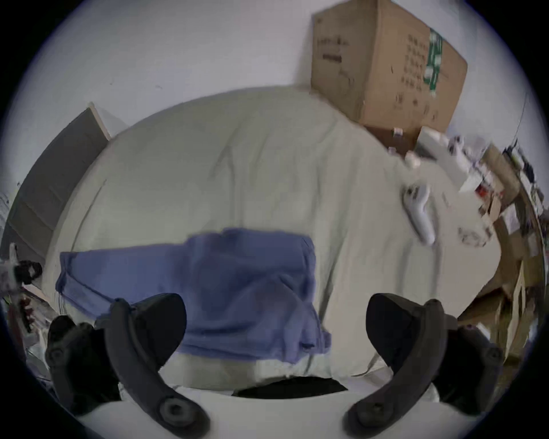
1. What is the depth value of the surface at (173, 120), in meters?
I'd estimate 0.547 meters.
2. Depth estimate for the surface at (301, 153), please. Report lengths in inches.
Maybe 13.4 inches.
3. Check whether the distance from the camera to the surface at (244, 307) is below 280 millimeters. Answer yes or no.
yes
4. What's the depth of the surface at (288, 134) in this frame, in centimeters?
The camera is 38.8 centimeters from the surface at (288, 134).
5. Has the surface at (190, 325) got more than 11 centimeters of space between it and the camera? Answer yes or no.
yes
